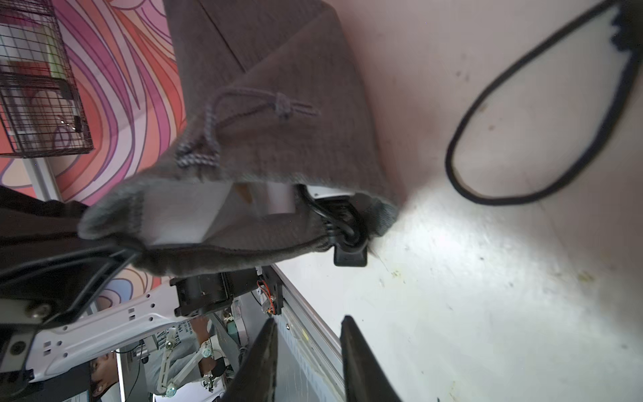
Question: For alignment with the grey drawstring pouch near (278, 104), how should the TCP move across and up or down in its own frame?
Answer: left 0.016 m; up 0.078 m

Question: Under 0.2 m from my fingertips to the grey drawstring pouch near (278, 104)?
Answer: yes

